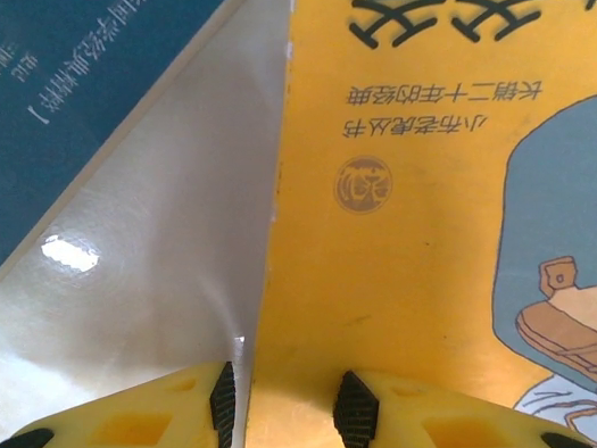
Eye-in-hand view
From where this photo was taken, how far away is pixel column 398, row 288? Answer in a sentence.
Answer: Pixel column 398, row 288 appears at a camera distance of 0.092 metres.
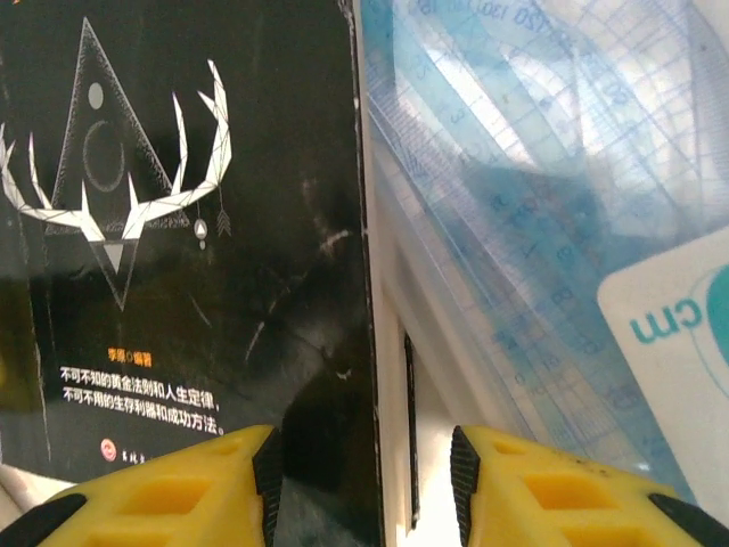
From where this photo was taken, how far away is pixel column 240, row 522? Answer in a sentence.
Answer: Pixel column 240, row 522 appears at a camera distance of 0.070 metres.
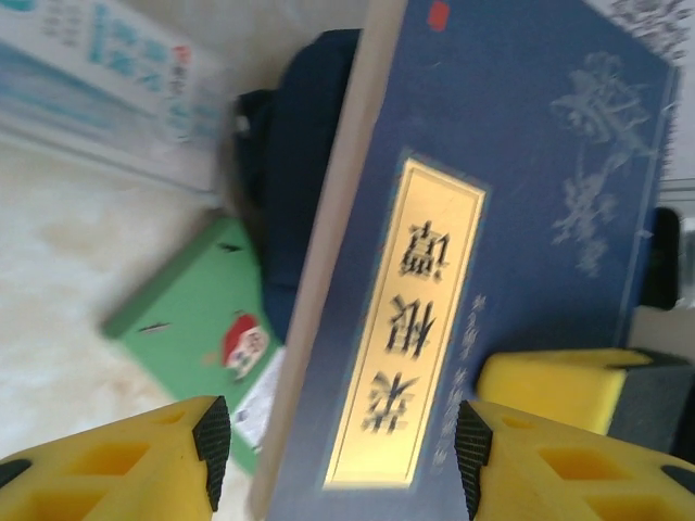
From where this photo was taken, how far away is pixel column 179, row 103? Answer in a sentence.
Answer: Pixel column 179, row 103 appears at a camera distance of 0.227 metres.
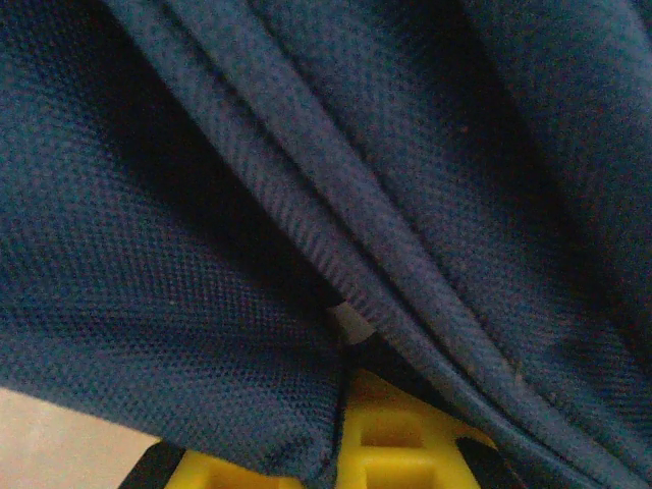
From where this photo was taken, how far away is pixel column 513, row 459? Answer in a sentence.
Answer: Pixel column 513, row 459 appears at a camera distance of 0.065 metres.
